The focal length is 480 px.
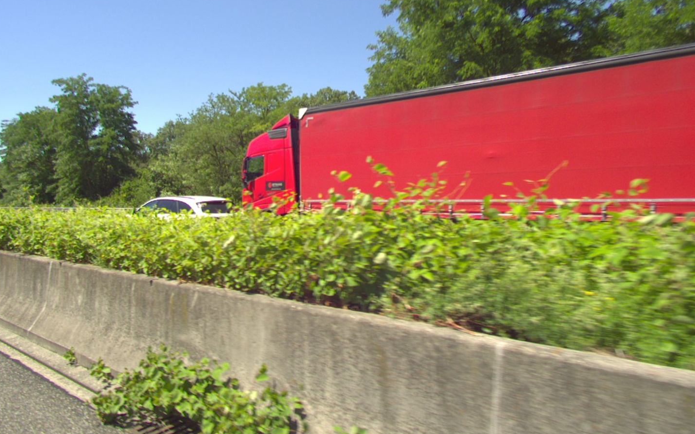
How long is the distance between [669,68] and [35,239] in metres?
10.6

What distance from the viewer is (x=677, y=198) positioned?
926cm

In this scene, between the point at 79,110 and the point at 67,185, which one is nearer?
the point at 79,110

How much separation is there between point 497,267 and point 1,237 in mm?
6916

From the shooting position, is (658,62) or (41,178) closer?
(658,62)

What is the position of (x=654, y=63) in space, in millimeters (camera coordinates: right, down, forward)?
(5577, -2749, 9291)

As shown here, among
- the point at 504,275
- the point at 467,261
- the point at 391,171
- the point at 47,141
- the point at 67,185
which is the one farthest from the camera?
the point at 47,141

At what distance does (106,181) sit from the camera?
53731 mm

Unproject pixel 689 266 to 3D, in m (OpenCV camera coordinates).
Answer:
(1.48, 0.21, 2.27)

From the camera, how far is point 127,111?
57181mm

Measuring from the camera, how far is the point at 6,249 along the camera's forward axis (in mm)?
6616

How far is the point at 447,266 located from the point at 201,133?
40.2 m

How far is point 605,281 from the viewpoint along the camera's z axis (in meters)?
2.55

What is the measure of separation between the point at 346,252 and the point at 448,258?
0.70 m

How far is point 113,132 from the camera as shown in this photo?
53.4 meters

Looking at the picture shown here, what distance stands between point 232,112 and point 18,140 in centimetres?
3724

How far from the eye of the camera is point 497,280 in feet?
8.42

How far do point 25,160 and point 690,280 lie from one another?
74.2 metres

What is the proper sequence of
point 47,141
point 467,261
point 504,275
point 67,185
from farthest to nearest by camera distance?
point 47,141, point 67,185, point 467,261, point 504,275

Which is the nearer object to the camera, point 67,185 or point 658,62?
point 658,62

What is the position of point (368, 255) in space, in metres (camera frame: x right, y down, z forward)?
(0.12, 0.22, 2.96)

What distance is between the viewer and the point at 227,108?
4347 centimetres

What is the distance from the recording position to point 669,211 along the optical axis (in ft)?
8.52
